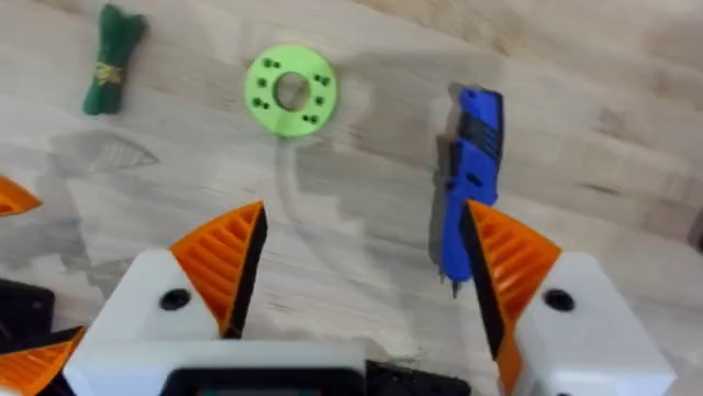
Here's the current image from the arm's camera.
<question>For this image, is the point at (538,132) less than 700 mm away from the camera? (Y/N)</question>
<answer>Y</answer>
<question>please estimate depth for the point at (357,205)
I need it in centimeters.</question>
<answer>I'd say 44.0 cm.</answer>
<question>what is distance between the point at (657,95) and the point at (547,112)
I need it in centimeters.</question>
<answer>Just about 12.1 cm.</answer>
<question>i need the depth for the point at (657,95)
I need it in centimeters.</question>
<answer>Its depth is about 43.0 cm.</answer>
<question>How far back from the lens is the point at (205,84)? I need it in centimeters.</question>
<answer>That's 40.2 cm.</answer>
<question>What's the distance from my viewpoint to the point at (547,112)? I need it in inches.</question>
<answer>Looks like 16.8 in.</answer>
